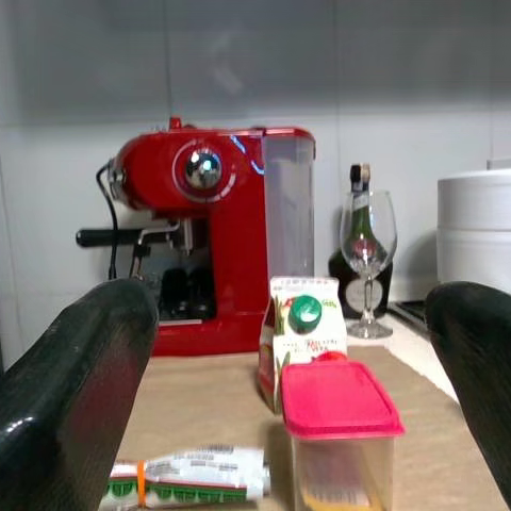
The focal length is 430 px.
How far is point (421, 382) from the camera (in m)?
0.416
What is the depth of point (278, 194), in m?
0.532
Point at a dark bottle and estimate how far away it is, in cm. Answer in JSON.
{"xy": [357, 229], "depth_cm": 63.3}
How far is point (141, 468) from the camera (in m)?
0.253
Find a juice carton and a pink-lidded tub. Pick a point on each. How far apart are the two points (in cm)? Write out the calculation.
Juice carton: pixel (302, 336), depth ≈ 37.5 cm
Pink-lidded tub: pixel (340, 442), depth ≈ 22.6 cm
Difference in the image plane ≈ 2.8 cm
Depth difference = 37.5 - 22.6 = 14.9 cm
Straight-line distance = √(difference in the image plane² + depth difference²) = √(2.8² + 14.9²) = 15.2 cm
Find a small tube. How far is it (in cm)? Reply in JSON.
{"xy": [188, 477], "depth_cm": 24.6}
